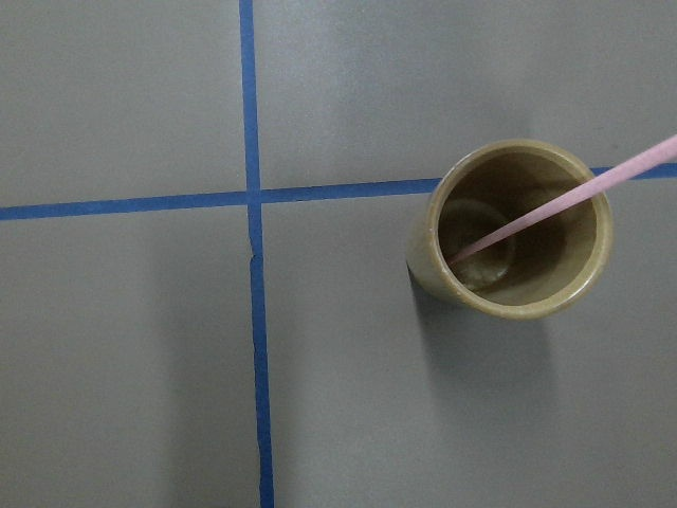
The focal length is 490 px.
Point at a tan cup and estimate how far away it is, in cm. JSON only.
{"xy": [530, 275], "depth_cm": 29.3}
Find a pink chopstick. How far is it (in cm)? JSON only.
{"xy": [659, 153], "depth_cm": 18.6}
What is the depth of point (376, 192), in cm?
35.7
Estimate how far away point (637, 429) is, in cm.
33.8
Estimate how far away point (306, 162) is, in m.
0.36
